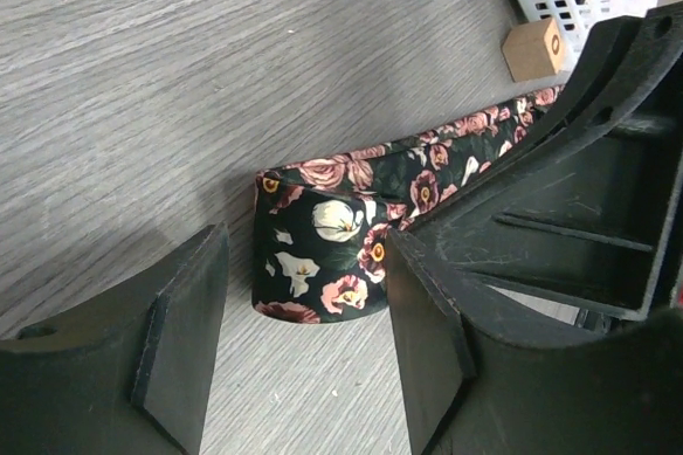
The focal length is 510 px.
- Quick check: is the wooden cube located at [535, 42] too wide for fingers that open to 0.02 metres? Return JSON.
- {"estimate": true}
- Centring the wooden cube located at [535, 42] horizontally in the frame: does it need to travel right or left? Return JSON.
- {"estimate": "left"}
